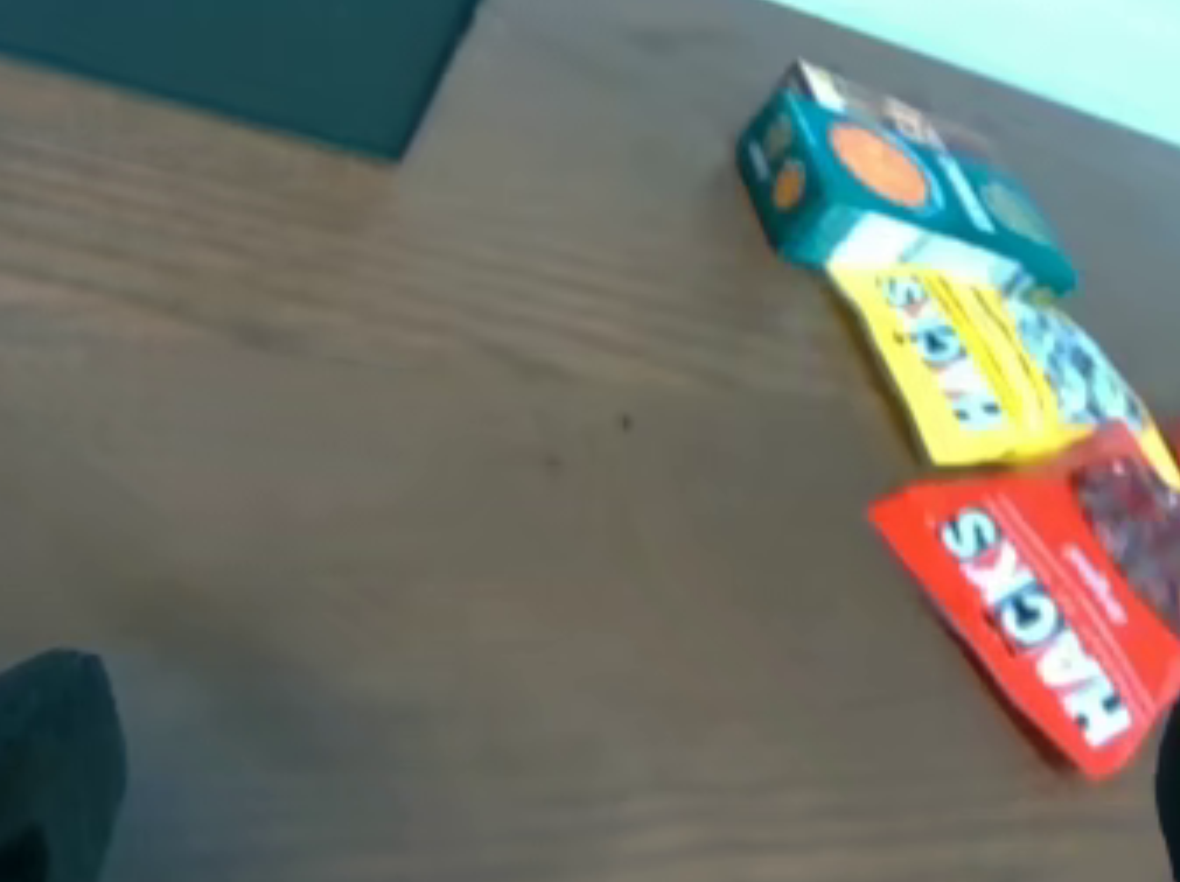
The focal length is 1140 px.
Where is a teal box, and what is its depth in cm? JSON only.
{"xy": [877, 183], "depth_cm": 51.6}
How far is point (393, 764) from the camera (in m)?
0.262
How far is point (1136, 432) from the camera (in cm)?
50.3
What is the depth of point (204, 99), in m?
0.382
